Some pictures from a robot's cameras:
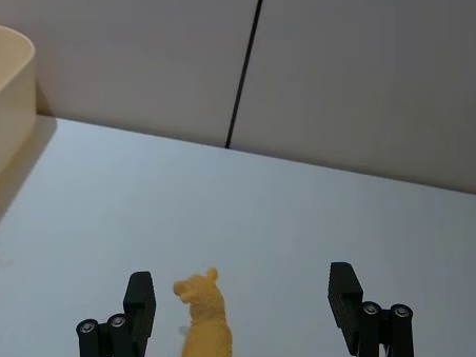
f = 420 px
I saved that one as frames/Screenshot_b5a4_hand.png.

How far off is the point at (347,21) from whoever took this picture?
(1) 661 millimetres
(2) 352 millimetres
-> 2
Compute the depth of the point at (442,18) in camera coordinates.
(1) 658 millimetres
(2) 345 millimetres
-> 2
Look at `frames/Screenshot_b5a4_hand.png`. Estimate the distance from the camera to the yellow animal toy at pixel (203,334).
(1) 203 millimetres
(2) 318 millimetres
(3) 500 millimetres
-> 1
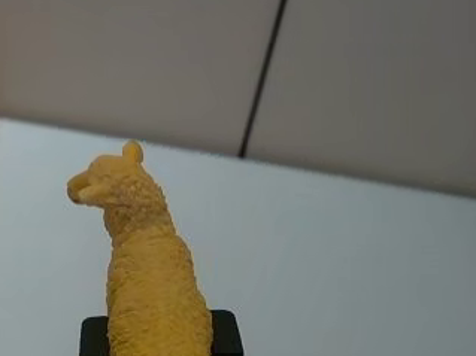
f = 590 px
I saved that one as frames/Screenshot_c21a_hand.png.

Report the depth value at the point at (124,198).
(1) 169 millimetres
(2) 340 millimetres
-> 1
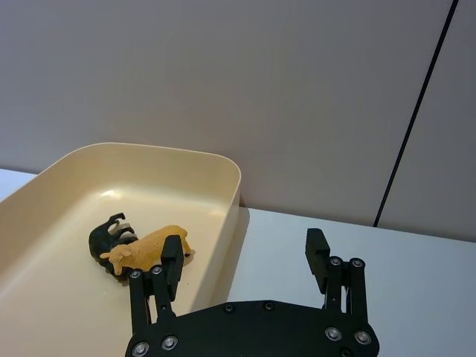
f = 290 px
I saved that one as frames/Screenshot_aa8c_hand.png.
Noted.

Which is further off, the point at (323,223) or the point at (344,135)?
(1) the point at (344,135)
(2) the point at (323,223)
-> 2
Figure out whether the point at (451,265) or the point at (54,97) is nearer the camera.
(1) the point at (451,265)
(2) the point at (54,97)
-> 1
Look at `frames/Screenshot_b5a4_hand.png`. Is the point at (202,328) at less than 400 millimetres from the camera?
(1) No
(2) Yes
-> 2
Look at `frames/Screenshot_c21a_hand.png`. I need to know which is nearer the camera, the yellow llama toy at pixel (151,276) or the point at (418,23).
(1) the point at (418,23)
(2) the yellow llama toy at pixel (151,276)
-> 2
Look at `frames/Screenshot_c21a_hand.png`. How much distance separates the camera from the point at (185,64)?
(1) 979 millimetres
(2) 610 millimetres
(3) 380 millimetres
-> 3
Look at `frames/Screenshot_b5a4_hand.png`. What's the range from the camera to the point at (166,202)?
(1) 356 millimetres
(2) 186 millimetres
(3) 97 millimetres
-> 1
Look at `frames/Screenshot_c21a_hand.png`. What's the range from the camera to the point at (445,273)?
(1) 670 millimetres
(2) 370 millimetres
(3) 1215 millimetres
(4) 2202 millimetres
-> 2
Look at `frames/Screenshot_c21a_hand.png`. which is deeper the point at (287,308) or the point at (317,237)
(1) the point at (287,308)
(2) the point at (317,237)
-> 2
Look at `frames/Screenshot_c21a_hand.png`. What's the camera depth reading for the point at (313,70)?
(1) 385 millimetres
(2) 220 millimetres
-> 1
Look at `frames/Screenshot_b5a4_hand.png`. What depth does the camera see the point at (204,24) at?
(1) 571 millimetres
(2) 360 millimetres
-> 2
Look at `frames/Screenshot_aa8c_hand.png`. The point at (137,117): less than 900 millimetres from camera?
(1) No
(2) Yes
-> 2
